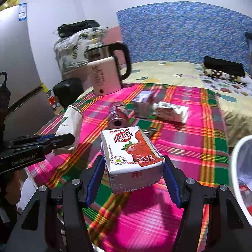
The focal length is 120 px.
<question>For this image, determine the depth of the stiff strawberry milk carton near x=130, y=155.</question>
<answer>10.6 centimetres.</answer>
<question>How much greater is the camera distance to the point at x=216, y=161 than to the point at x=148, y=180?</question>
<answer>6.5 centimetres.</answer>
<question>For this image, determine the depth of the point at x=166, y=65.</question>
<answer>111.0 centimetres.</answer>
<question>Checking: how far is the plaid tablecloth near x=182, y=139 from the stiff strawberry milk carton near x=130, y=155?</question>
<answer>16.9 centimetres.</answer>
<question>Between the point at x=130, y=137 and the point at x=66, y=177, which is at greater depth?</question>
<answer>The point at x=66, y=177.</answer>
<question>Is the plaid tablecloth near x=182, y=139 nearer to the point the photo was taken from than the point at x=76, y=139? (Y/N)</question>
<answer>N.</answer>
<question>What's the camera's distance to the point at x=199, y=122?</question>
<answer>25.8 centimetres.</answer>
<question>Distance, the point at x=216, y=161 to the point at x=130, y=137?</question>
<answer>17.5 centimetres.</answer>
